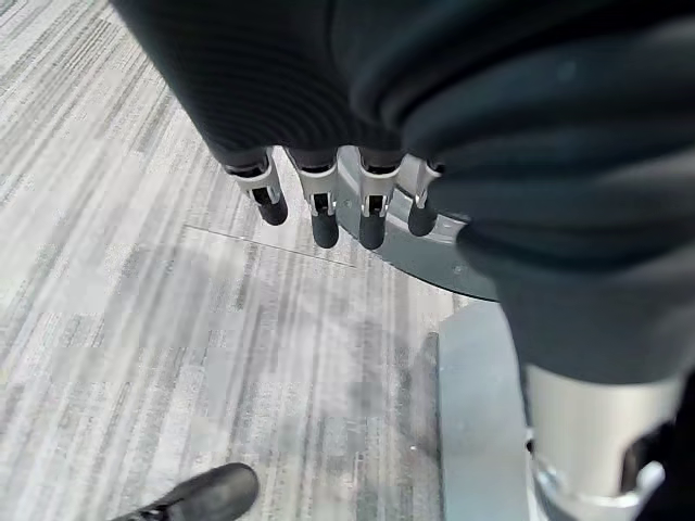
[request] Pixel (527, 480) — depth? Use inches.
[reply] 13.0 inches.
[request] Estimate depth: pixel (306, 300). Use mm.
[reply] 538 millimetres.
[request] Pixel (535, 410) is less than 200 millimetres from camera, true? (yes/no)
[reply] Yes.
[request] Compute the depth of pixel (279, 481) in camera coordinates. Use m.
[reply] 0.427 metres.
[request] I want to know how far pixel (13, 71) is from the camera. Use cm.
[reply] 53.7 centimetres.
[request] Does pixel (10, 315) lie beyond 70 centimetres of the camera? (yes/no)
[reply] No.
